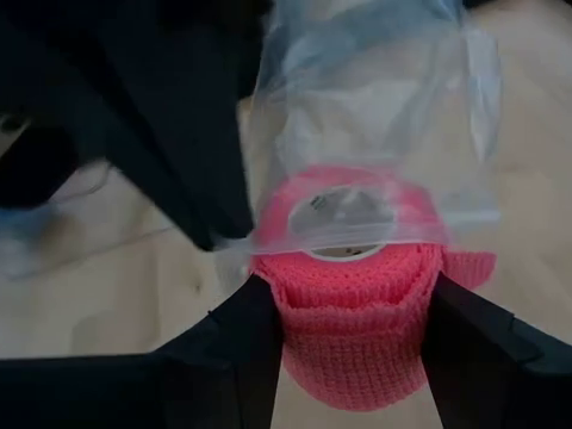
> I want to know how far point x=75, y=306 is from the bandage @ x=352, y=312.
0.373 meters
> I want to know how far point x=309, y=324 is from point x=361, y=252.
0.022 meters
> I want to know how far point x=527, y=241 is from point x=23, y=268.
0.489 meters
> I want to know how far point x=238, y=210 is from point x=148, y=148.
0.029 meters
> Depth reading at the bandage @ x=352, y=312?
0.084 meters
